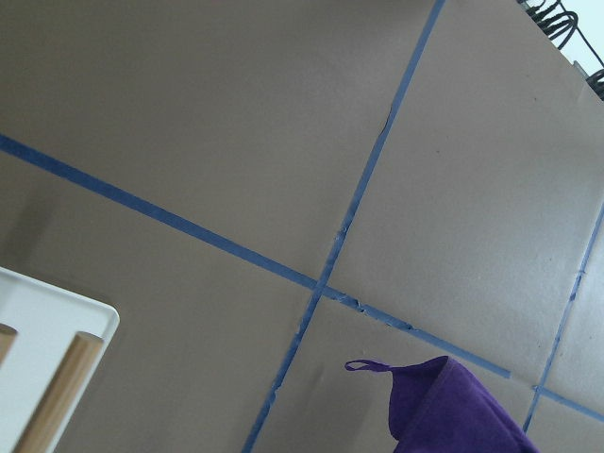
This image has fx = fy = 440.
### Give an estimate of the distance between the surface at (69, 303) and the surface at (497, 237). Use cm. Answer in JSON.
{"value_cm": 46.5}

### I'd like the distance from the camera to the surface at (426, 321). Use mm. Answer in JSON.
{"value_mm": 491}

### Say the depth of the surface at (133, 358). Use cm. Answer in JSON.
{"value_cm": 34.4}

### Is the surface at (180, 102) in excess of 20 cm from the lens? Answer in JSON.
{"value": true}

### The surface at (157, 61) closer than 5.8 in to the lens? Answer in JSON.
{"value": false}

